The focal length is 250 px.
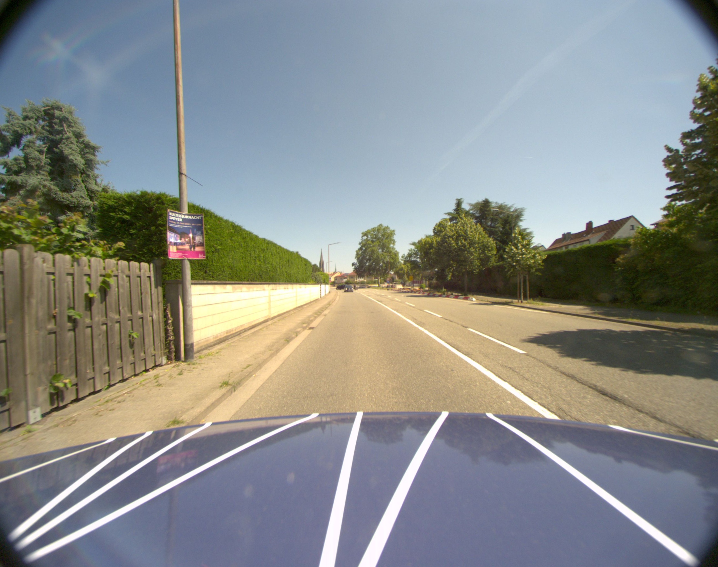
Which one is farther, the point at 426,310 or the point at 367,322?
the point at 426,310

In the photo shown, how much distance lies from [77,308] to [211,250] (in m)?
4.56

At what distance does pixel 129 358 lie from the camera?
155 inches

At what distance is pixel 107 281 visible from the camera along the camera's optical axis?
3579mm

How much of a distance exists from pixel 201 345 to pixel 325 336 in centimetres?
357

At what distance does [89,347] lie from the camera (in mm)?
3581

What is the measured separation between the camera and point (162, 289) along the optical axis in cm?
468

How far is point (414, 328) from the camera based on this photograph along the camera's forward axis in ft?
27.8

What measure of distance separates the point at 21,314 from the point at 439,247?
96.5 feet

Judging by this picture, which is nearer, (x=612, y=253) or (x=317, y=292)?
(x=612, y=253)

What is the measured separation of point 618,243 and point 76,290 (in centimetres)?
2129

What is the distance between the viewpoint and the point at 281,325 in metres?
9.77

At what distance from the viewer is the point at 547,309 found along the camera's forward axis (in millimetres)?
12441

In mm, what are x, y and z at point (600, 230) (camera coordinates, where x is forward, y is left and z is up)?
(42535, -40442, 9370)

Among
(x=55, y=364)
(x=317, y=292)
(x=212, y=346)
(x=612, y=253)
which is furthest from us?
(x=317, y=292)

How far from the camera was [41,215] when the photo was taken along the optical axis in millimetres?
13953

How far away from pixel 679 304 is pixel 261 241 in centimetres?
1863

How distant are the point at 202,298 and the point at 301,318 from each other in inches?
253

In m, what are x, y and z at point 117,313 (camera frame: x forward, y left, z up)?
(4.14, 3.99, -0.45)

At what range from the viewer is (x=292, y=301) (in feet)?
46.3

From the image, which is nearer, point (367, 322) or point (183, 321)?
point (183, 321)

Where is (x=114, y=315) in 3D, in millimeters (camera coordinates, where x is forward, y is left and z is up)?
(3773, 3682, -433)

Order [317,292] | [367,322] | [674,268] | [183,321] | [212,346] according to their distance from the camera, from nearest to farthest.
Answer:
[183,321] → [212,346] → [367,322] → [674,268] → [317,292]
